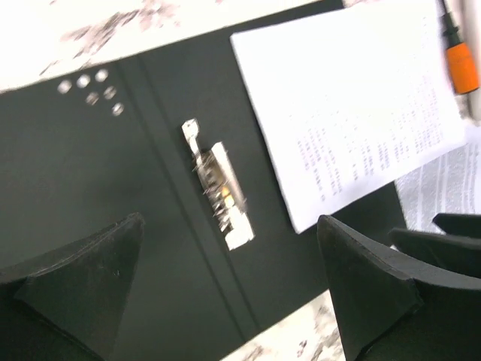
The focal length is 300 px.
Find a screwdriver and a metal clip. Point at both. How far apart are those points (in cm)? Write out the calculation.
Screwdriver: at (463, 73), depth ≈ 38.1 cm
Metal clip: at (222, 191), depth ≈ 28.9 cm
Gap across the image ≈ 34.3 cm
Depth gap = 38.1 − 28.9 = 9.2 cm
Straight-line distance = √(gap across the image² + depth gap²) = √(34.3² + 9.2²) = 35.5 cm
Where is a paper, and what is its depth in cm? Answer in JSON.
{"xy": [355, 107], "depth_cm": 34.4}
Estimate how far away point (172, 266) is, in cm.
28.0
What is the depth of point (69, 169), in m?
0.243
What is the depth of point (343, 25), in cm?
32.9
